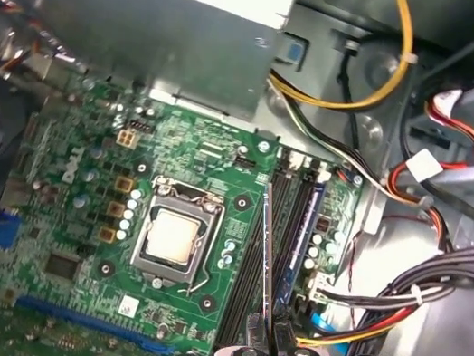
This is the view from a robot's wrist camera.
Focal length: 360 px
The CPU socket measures 5.0 centimeters across.
